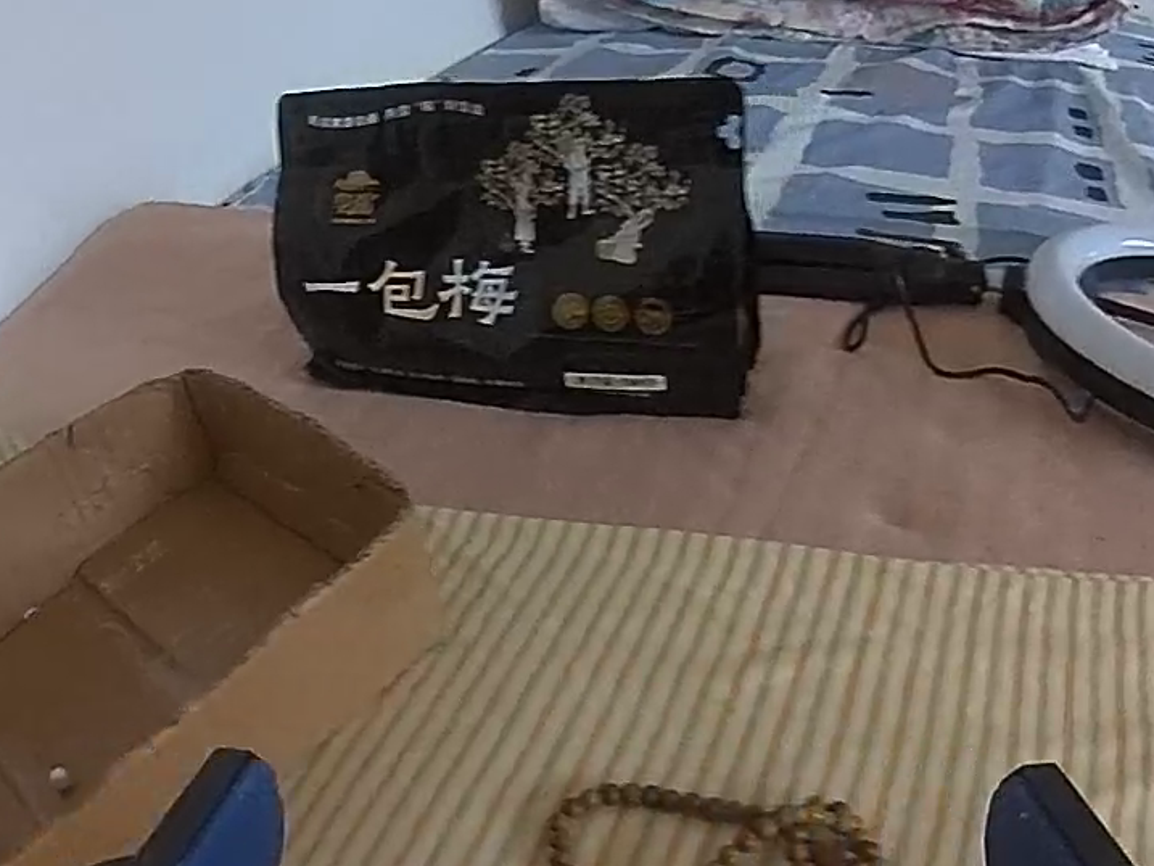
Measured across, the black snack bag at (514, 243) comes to 150mm.
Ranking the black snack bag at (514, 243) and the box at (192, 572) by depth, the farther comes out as the black snack bag.
